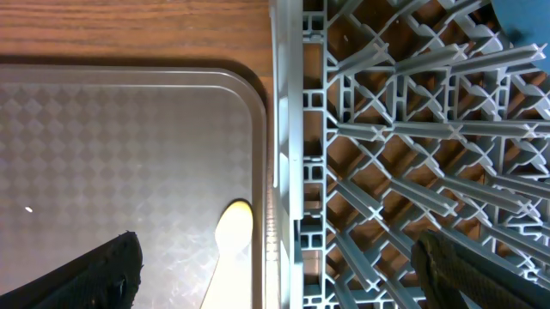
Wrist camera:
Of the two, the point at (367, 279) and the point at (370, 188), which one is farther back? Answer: The point at (370, 188).
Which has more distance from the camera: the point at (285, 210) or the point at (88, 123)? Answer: The point at (88, 123).
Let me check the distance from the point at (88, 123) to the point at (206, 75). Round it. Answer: 12 centimetres.
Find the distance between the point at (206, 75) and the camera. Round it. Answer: 26 centimetres.
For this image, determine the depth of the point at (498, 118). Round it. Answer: 26 centimetres.
